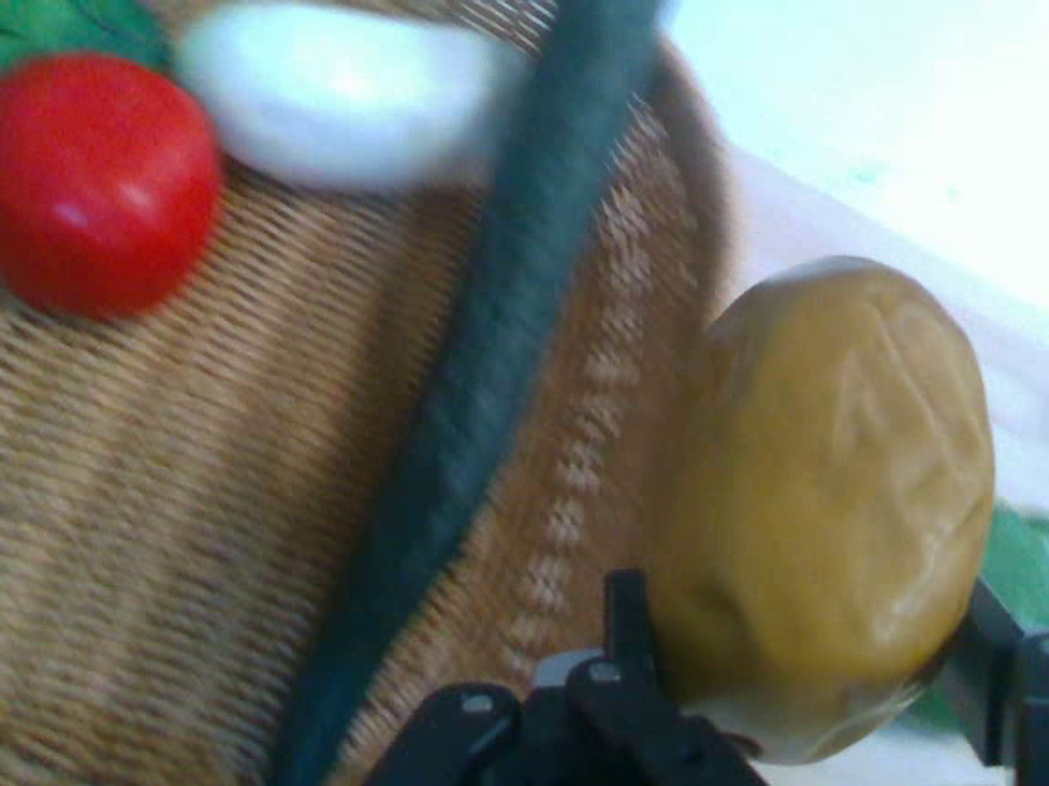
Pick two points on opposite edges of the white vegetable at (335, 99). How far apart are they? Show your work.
True size ≈ 9.7 cm
Opposite edges: (178, 74), (488, 125)
Size in the image = √((488 − 178)² + (125 − 74)²) = 314 px
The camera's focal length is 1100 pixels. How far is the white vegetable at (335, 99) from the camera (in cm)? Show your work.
Distance from the camera = focal length × true size ÷ size in the image = 1100 × 9.7 ÷ 314 = 34.0 cm
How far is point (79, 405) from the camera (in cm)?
34.6
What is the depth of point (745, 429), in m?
0.151
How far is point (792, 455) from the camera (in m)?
0.147
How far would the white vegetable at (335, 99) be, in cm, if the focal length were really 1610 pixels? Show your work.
Distance from the camera = focal length × true size ÷ size in the image = 1610 × 9.7 ÷ 314 = 49.7 cm
